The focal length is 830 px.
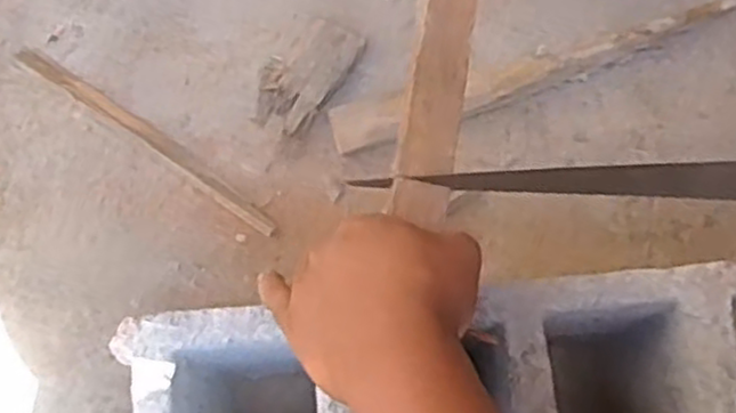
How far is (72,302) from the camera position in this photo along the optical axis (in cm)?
69.6

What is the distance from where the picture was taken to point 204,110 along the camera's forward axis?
0.75m

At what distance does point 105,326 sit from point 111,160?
147 millimetres

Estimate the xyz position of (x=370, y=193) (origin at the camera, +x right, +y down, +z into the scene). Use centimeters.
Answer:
(0.2, -1.2, 72.2)

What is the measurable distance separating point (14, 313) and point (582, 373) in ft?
1.57

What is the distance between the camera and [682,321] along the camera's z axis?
1.615 feet

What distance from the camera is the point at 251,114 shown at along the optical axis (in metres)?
0.74

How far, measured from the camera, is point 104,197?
726 mm

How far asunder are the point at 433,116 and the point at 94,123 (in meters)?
0.38

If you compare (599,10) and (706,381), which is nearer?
(706,381)

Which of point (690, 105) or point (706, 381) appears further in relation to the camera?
point (690, 105)

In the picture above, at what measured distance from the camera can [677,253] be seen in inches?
27.57

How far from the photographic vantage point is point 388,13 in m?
0.77

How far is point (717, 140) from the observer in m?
0.72

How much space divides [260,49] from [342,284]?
0.41 metres

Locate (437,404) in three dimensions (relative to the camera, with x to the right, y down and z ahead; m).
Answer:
(0.028, 0.081, 0.340)

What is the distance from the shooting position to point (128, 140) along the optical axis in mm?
737

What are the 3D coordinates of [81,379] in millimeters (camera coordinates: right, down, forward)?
(-233, 140, 681)

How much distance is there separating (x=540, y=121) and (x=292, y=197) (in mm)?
227

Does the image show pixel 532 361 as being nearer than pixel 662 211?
Yes

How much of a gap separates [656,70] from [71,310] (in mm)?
549
